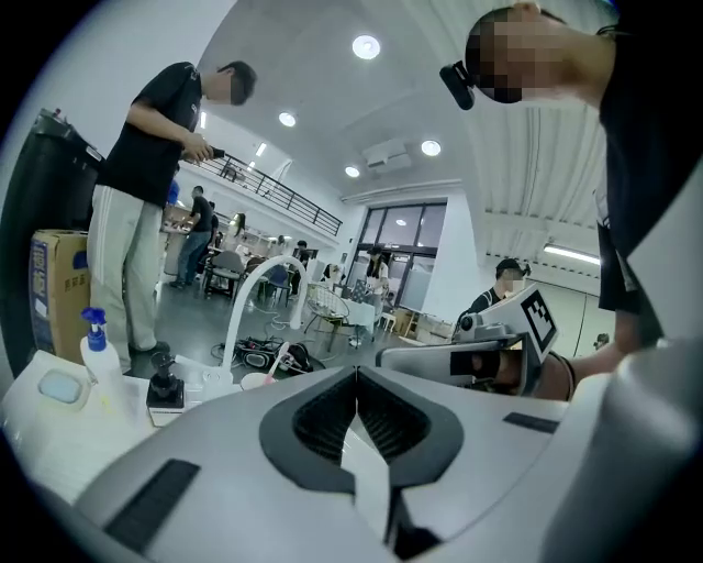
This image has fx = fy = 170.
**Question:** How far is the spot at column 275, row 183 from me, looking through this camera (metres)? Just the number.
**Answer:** 5.212

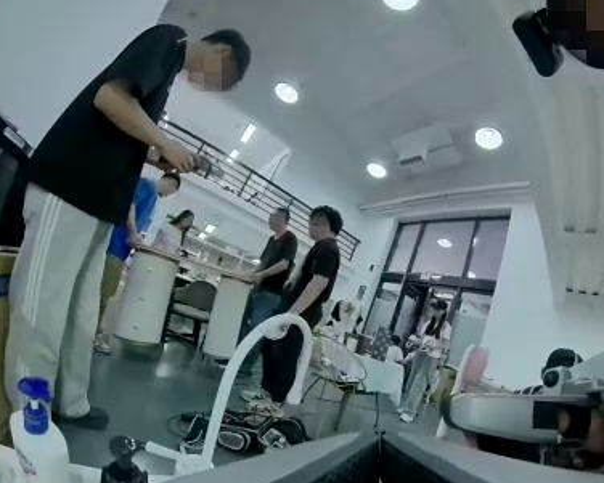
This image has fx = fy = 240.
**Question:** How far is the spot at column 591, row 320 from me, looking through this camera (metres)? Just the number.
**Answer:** 1.869

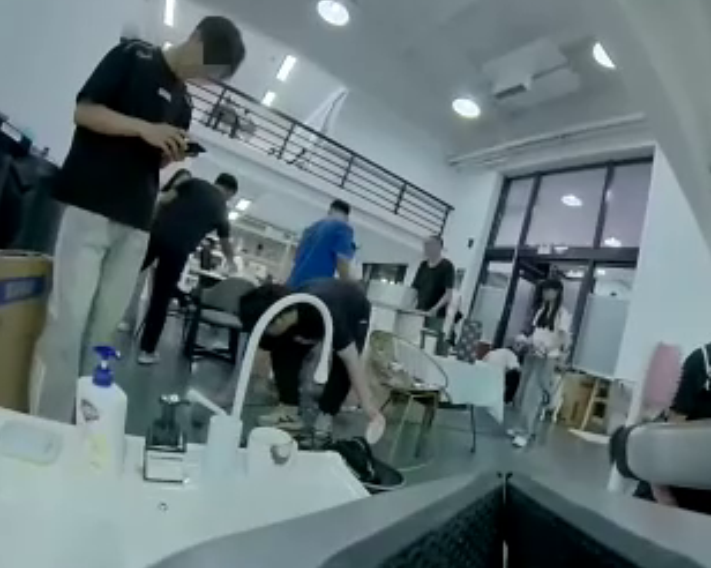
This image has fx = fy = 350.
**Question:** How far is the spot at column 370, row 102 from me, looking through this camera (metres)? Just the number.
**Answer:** 6.842

